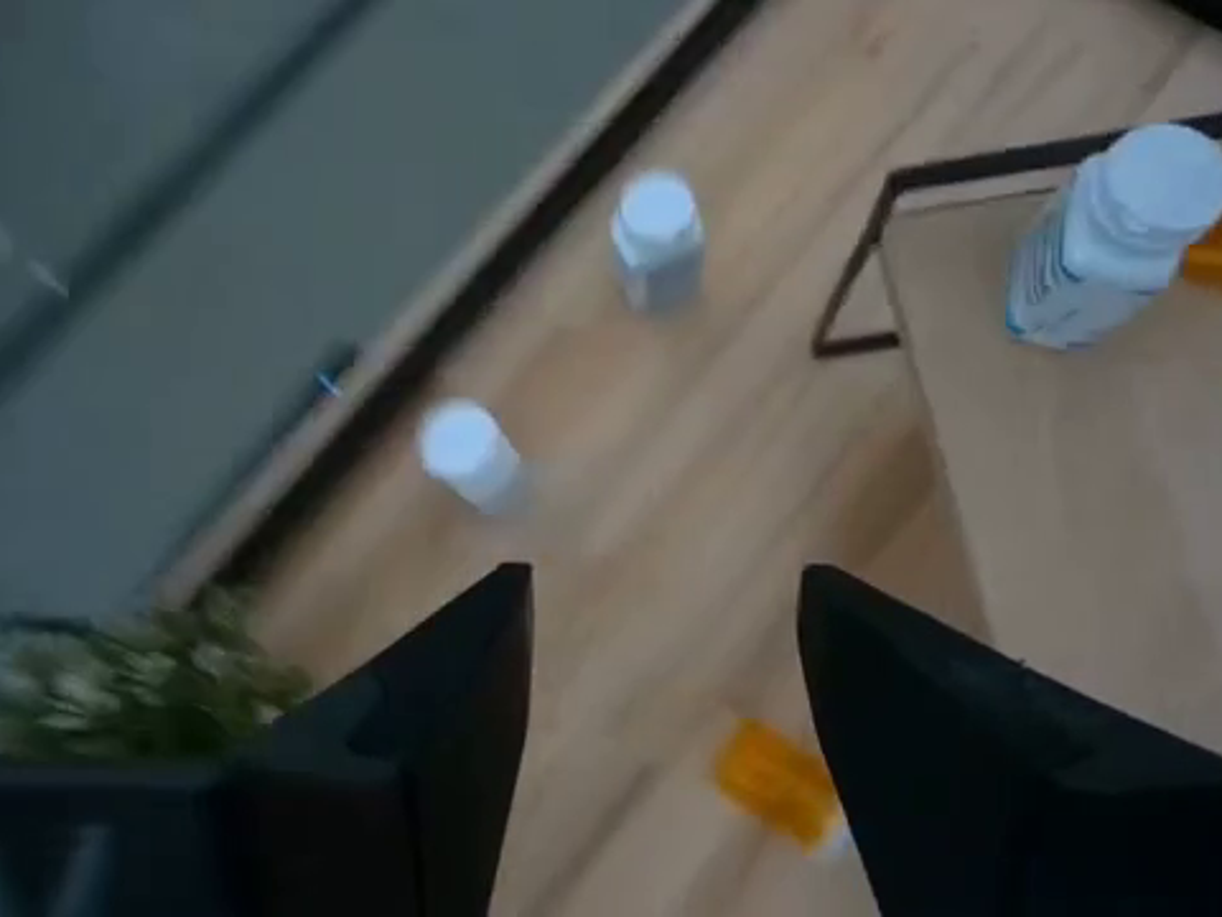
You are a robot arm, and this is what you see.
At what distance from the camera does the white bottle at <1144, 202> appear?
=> 25.6 centimetres
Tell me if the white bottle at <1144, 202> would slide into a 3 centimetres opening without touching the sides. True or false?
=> false
